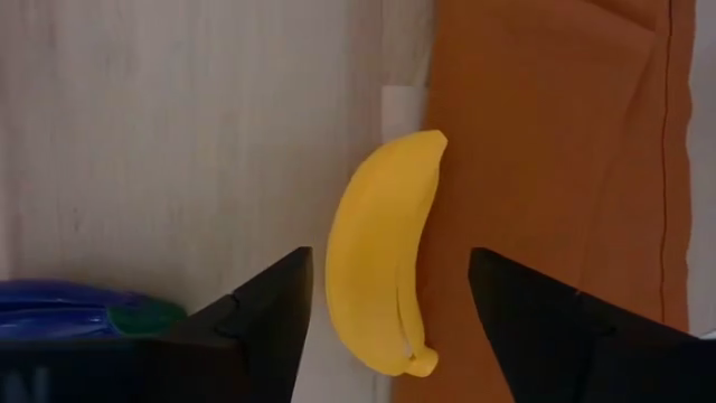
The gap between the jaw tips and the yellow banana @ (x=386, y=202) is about 2.5cm.
